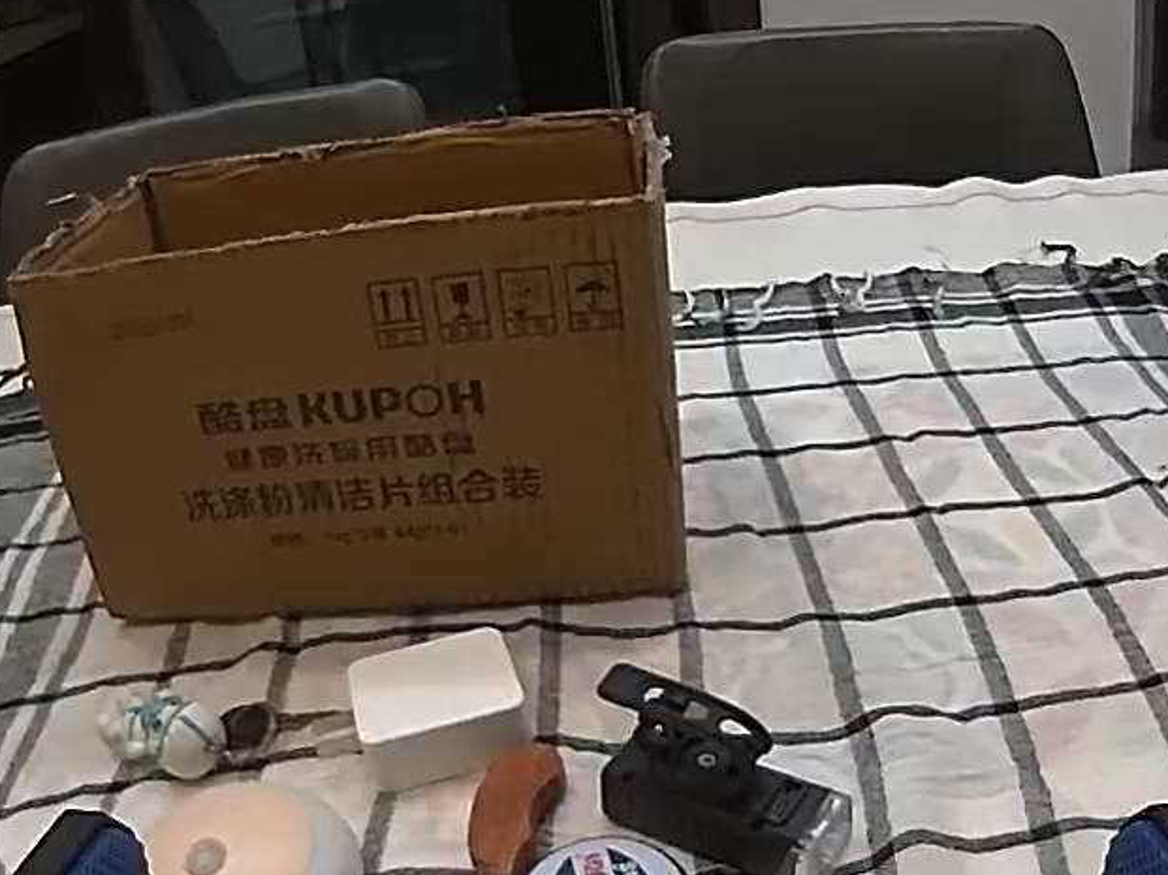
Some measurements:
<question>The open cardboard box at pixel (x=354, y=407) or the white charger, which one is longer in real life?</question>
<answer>The open cardboard box</answer>
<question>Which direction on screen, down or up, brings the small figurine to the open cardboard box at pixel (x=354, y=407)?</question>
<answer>Up</answer>
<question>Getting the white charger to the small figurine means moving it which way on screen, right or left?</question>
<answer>Left</answer>
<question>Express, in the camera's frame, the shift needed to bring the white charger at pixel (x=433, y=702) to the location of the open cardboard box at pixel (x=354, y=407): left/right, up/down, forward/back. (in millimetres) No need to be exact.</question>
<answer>Left 31 mm / up 96 mm / forward 26 mm</answer>
